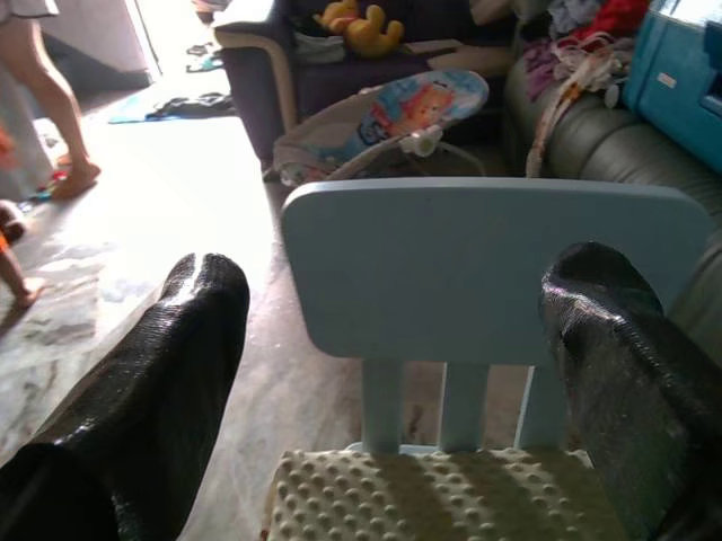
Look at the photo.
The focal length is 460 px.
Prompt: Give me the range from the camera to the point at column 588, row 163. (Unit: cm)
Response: 98.3 cm

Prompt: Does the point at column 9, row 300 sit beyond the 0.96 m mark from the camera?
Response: Yes

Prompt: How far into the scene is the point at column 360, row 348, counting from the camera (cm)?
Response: 48.3 cm

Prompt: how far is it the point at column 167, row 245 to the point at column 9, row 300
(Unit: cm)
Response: 42.4 cm

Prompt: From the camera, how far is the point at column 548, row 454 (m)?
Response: 0.524 m

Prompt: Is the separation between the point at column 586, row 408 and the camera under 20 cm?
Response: Yes

